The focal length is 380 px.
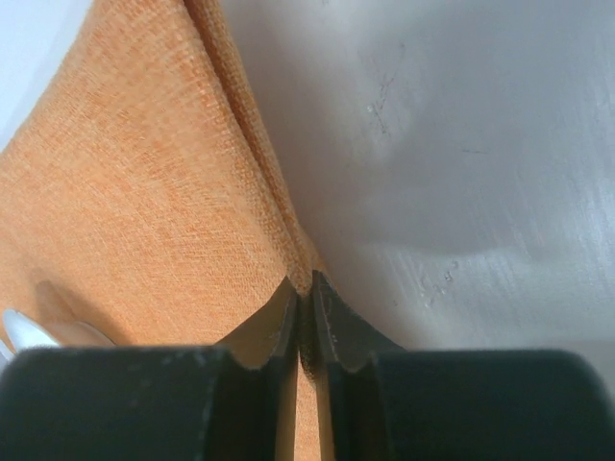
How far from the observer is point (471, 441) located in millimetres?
29

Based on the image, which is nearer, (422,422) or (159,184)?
(422,422)

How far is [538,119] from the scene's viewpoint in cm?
10.8

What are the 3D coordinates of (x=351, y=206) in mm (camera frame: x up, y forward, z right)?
(12, 155, 18)

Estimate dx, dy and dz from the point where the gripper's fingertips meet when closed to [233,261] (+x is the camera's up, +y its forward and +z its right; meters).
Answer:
(0.006, 0.023, -0.033)

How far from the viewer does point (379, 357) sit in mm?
34

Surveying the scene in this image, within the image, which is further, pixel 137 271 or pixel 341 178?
pixel 137 271

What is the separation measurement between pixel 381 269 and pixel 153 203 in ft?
0.38

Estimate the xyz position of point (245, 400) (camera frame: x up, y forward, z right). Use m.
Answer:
(-0.016, 0.036, -0.006)

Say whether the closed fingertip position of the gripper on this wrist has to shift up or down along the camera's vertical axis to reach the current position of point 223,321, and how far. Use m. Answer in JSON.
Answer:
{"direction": "down", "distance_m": 0.029}

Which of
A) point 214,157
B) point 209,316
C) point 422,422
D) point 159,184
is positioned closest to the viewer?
point 422,422

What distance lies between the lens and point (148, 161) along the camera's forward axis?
0.17 meters

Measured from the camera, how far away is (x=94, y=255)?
25.2 cm

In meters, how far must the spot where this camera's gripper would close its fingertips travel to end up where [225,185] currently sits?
0.05

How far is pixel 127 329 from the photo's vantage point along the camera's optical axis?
0.28 meters

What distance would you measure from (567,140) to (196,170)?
130 millimetres

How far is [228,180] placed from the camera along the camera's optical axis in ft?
0.47

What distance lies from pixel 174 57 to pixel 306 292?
3.63 inches

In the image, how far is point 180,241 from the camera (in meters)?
0.19

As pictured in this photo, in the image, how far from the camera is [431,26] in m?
0.11

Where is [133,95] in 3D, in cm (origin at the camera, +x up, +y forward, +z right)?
(5.8, 15.4, -7.3)

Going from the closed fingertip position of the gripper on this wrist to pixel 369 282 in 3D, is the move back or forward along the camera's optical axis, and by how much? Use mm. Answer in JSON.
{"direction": "forward", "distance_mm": 20}

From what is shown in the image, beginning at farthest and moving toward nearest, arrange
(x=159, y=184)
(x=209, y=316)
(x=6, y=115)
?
(x=6, y=115)
(x=209, y=316)
(x=159, y=184)

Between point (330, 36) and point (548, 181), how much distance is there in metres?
0.08

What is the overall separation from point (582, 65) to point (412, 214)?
0.220 feet

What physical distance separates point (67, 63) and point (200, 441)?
0.20 m

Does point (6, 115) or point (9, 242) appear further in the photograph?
point (9, 242)
